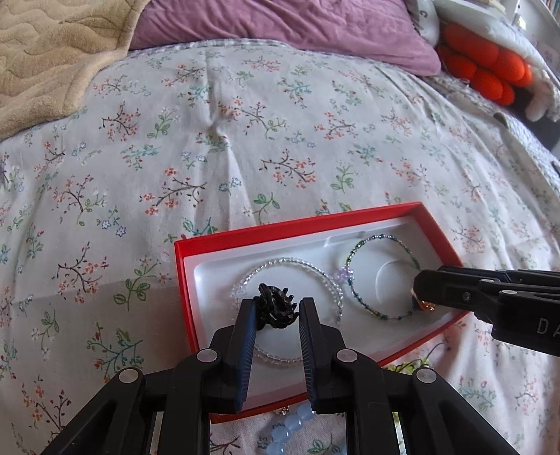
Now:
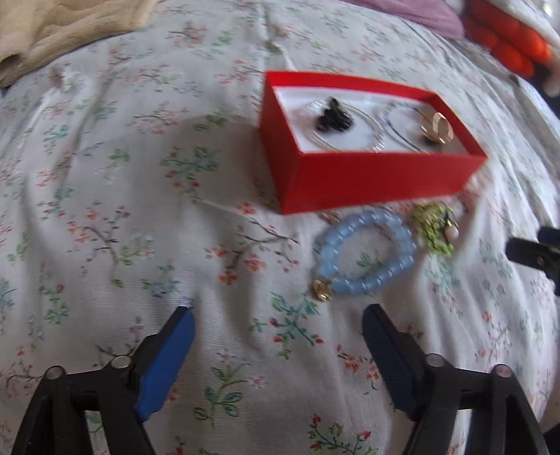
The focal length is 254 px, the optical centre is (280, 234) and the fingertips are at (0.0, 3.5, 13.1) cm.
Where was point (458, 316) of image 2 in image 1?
out of view
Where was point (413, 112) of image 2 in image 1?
[386, 241]
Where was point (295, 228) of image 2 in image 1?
[236, 431]
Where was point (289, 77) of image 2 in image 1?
[208, 242]
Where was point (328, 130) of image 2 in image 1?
[264, 327]
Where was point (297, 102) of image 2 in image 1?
[223, 275]
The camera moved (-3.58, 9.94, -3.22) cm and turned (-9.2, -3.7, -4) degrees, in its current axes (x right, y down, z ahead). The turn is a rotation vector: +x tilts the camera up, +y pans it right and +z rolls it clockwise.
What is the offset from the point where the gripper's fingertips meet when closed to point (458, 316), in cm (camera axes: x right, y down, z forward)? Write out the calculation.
In image 1: out of view, so can't triangulate
Estimated depth ≈ 15.0 cm
Right of the camera ≈ 13.4 cm
Down from the camera ≈ 6.2 cm
Offset = (right, down, depth) - fingertips = (13.4, 6.2, 15.0) - (0.0, 3.5, 13.1) = (13.4, 2.7, 1.9) cm
Between the fingers? no
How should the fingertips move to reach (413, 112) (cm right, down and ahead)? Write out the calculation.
In image 1: (386, 241)
Lens distortion: too large to triangulate
Estimated depth ≈ 19.4 cm
Right of the camera ≈ 12.5 cm
Down from the camera ≈ -11.5 cm
Offset = (right, down, depth) - fingertips = (12.5, -11.5, 19.4) - (0.0, 3.5, 13.1) = (12.5, -15.0, 6.3) cm
Between the fingers? no
